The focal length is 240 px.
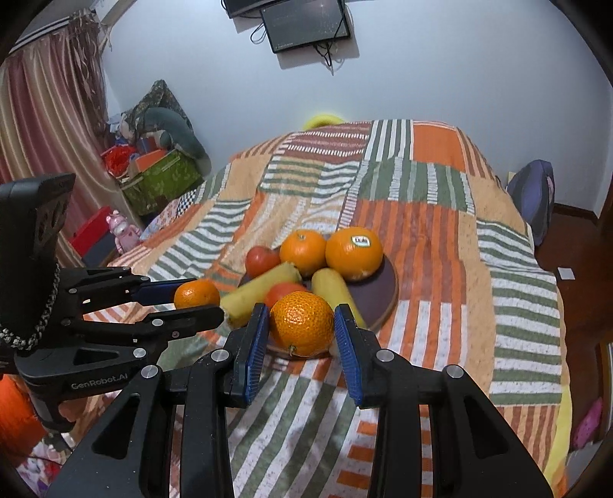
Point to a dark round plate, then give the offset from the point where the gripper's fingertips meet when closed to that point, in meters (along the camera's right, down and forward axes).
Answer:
(383,287), offset (0.092, 0.001, 0.118)

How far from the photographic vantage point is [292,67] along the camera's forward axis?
0.949m

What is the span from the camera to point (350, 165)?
0.439m

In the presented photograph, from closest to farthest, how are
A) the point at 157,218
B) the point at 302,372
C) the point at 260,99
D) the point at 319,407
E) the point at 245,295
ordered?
1. the point at 319,407
2. the point at 302,372
3. the point at 245,295
4. the point at 157,218
5. the point at 260,99

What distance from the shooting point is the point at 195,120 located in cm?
131.6

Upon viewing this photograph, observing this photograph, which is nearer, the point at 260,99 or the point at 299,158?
the point at 299,158

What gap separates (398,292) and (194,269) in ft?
1.053

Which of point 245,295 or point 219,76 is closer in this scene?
point 245,295

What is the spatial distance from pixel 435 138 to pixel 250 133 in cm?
118.2

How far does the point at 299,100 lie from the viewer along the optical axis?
3.564 feet

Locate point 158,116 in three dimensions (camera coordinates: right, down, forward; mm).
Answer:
(-929, -909, 1170)

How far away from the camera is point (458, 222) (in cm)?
29.7

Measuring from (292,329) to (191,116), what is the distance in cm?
170.0

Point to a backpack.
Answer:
(535, 199)

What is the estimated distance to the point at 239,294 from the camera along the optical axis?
235 mm

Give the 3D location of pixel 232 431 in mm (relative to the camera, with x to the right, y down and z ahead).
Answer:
(-63, 167, 170)

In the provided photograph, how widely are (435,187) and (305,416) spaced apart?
14.50 inches

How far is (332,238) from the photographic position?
0.279m

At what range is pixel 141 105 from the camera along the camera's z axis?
1.115 meters
